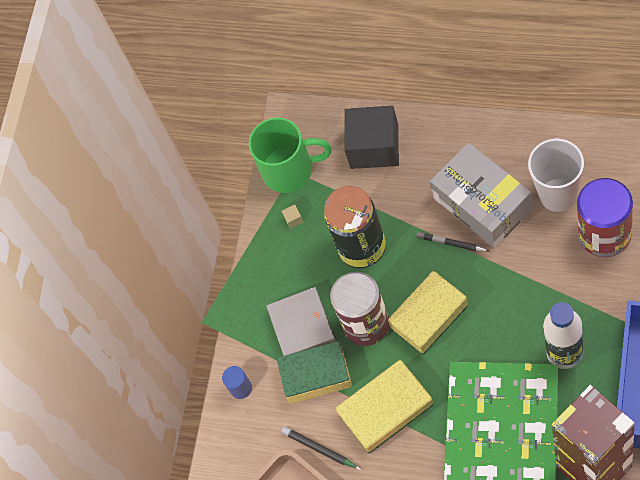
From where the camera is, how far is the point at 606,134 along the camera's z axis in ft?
7.492

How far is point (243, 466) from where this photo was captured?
7.137 ft

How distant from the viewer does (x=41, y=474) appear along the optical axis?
2.229m

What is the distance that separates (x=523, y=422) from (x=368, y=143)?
1.508ft

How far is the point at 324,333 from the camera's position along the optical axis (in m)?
2.205

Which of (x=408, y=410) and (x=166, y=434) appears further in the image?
(x=166, y=434)

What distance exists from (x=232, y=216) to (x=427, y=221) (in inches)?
31.62

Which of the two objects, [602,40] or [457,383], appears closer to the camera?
[457,383]

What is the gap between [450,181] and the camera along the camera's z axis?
2229mm

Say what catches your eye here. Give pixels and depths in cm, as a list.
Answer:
- can (360, 308): 210.6 cm
- sponge (428, 312): 218.1 cm

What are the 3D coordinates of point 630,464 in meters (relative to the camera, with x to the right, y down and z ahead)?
(0.405, 0.293, 2.064)

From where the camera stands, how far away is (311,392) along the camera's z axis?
217.5 cm

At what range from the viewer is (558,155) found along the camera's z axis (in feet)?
7.253

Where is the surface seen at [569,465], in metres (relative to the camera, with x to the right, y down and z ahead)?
(0.319, 0.288, 2.022)

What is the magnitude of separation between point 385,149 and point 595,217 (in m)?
0.330

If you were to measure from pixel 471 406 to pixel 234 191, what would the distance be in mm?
1019

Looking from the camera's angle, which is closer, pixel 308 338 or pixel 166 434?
pixel 308 338

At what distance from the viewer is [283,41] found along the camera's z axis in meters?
3.148
